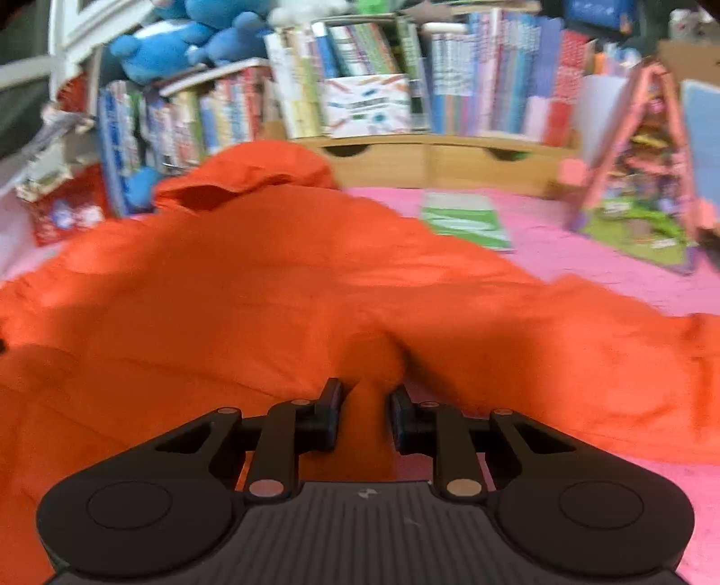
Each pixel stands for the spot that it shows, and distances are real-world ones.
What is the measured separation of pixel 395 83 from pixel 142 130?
44.9cm

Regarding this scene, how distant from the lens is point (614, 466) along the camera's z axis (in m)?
0.05

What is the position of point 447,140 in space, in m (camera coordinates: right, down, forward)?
(0.116, -0.240, 0.428)

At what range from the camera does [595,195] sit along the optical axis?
0.29 m

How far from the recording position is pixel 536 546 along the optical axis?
3.6 centimetres

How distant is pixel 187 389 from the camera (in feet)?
0.44

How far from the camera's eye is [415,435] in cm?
9.0

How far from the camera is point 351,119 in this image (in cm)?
42.3

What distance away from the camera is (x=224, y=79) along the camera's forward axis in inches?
16.50

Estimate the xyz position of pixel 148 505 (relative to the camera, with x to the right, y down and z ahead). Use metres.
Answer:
(-0.038, 0.034, 0.042)

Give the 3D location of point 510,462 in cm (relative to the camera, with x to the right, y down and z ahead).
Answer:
(3.2, 3.5, 6.6)

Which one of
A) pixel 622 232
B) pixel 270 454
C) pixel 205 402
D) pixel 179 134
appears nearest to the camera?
pixel 270 454

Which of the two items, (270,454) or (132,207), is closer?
(270,454)

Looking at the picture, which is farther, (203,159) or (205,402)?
(203,159)

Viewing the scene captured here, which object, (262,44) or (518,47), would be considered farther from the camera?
(262,44)

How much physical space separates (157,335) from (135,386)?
0.04 meters

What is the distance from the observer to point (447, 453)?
0.07 metres

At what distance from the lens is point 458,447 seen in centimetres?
7.0

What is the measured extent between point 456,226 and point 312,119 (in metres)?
0.32

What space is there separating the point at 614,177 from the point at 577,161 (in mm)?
59

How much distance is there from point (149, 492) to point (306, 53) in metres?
0.58

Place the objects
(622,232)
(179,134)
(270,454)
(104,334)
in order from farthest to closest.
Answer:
(179,134)
(622,232)
(104,334)
(270,454)
